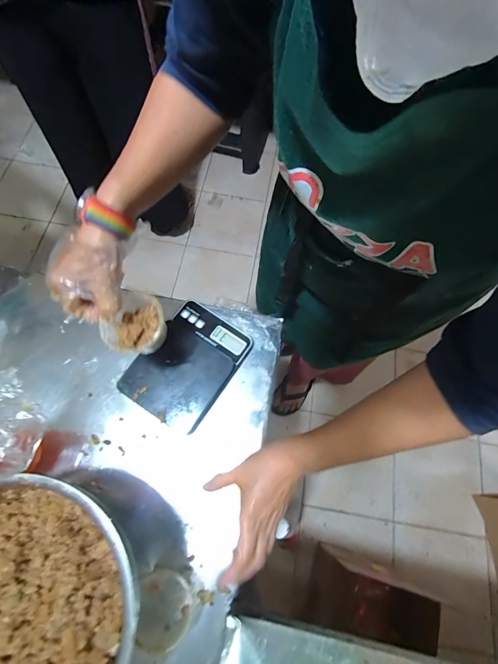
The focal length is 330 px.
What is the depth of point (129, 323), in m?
0.372
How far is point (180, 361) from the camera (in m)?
0.483
